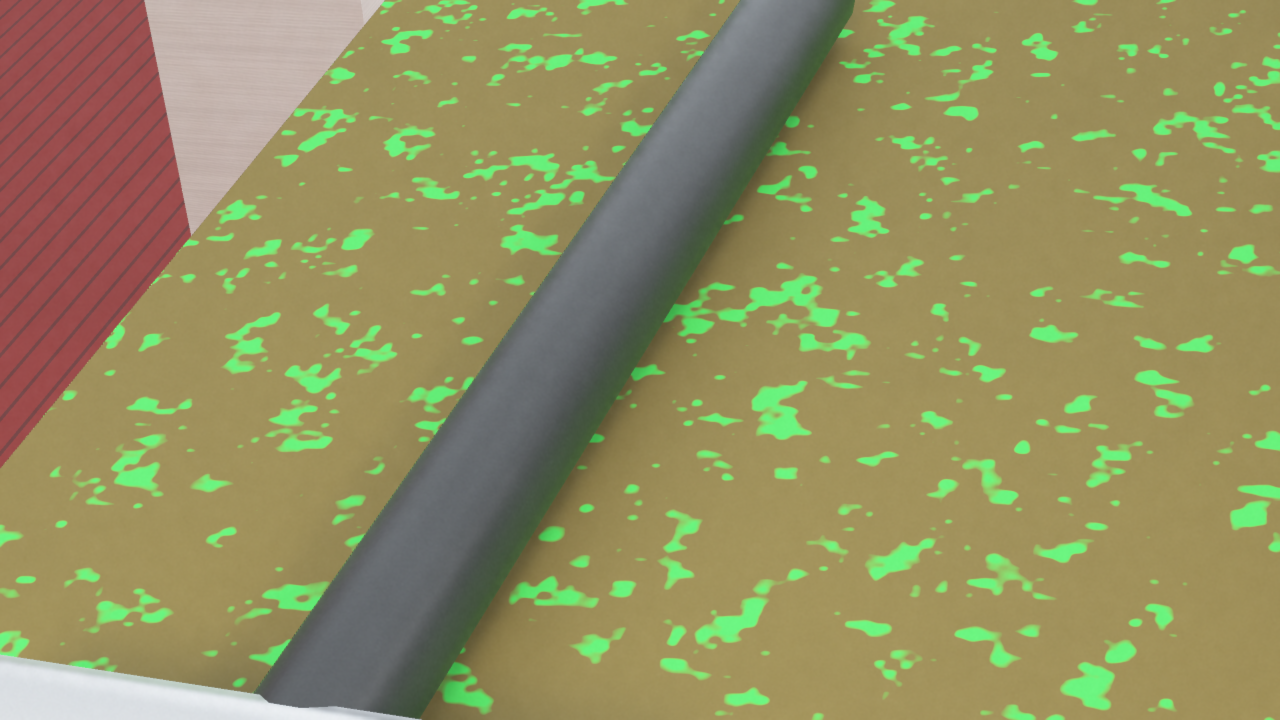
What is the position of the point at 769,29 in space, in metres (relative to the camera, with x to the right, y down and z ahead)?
(0.030, -0.076, 0.605)

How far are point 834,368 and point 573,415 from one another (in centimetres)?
6.5

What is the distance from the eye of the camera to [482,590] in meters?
0.45

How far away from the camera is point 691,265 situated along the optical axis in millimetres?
542

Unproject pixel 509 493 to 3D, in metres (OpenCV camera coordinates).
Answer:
(-0.023, 0.023, 0.461)

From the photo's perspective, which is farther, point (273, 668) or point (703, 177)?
point (703, 177)

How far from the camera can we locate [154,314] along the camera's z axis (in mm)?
566

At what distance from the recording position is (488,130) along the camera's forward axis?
0.63 meters

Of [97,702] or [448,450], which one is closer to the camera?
[97,702]

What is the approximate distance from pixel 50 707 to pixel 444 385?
0.14 metres

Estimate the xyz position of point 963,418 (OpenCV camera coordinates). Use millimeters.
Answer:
(62, 11, 505)

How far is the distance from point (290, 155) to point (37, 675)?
232 millimetres

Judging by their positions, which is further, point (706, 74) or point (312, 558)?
point (706, 74)

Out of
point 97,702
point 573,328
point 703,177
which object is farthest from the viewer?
point 703,177

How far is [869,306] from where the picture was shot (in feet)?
1.78

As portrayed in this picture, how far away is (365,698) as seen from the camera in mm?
413

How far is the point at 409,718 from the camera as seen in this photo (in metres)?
0.40

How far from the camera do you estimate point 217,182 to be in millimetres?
2163

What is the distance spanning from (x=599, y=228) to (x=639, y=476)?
58mm

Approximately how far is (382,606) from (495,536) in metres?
0.03

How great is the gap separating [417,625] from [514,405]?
60 millimetres

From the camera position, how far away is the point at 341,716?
402 millimetres

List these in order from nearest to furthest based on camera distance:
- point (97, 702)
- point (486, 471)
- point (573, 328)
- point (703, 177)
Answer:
point (97, 702)
point (486, 471)
point (573, 328)
point (703, 177)
